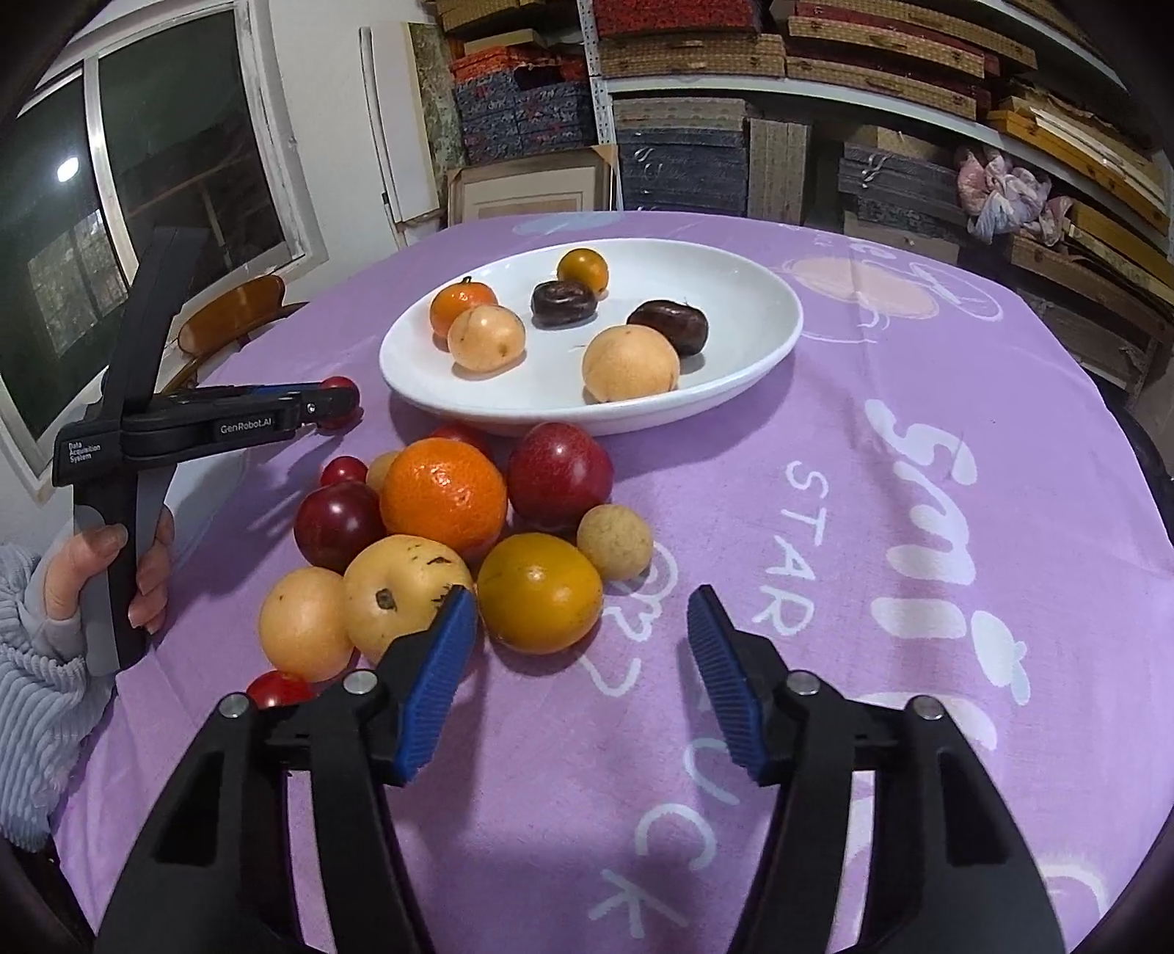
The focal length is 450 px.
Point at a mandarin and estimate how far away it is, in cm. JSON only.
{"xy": [442, 492], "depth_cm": 14.5}
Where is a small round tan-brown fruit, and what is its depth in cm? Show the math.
Position in the image: (629, 359)
Edge pixels: (582, 369), (677, 354)
Apparent span = sqrt((677 - 582)^2 + (369 - 354)^2) = 96 px
Actual span ≈ 4.6 cm
Distance from the camera = focal length * actual span / apparent span = 450 * 4.6 / 96 = 21.6 cm
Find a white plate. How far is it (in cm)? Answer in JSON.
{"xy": [752, 310], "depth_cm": 26.2}
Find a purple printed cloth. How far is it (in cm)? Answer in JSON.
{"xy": [923, 505], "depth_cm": 15.5}
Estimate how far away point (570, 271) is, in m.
0.302
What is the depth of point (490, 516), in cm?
15.2
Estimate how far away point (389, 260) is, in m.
0.591
